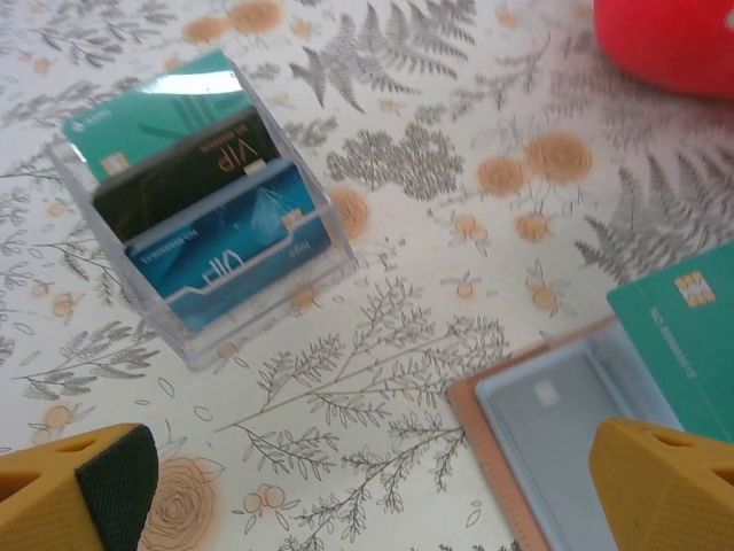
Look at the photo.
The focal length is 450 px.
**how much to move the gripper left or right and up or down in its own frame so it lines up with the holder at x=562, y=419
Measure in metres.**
right 0.091; down 0.080

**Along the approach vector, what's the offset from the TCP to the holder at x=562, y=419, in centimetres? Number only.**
9.3

